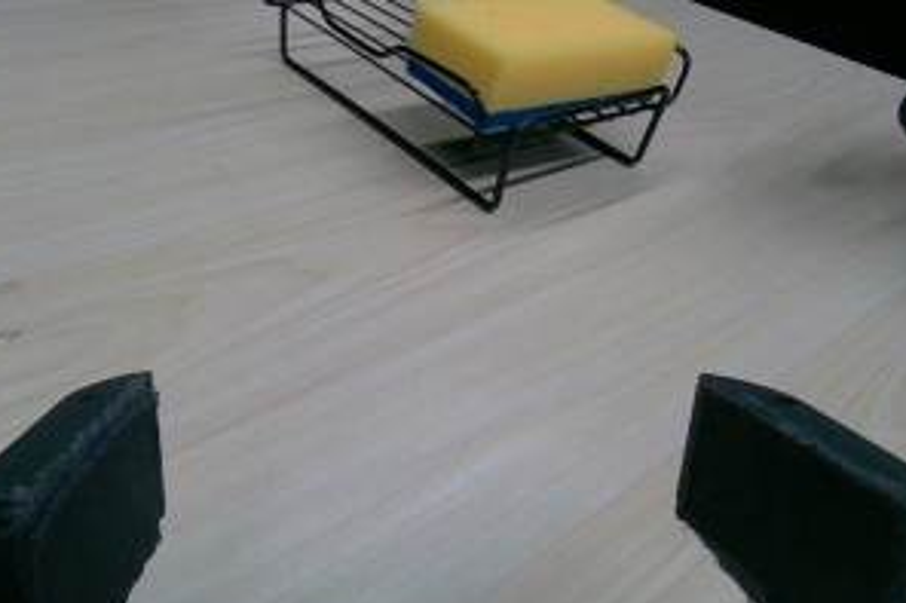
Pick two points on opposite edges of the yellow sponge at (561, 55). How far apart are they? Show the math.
Real size ≈ 11.8 cm
Endpoints: (426, 55), (668, 55)
Apparent size = 668 - 426 = 242 px
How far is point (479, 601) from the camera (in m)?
0.178
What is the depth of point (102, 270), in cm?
25.8
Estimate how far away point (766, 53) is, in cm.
50.7
